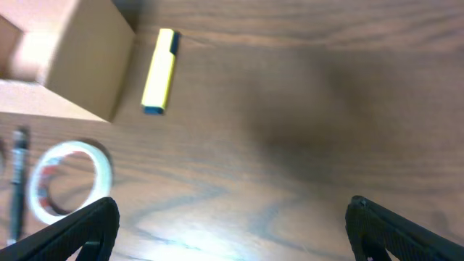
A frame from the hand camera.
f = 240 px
<question>What is the length of the yellow highlighter located at (160,72) at its widest or tallest, whichever is longer? No need to be exact.</question>
<answer>114 millimeters</answer>
<question>Measure the width of the yellow highlighter located at (160,72) from the image. No need to be exact.</question>
<answer>28 millimeters</answer>
<question>Compute the depth of the white tape roll located at (71,147) in camera coordinates. No need to be exact.</question>
<answer>282 millimeters</answer>
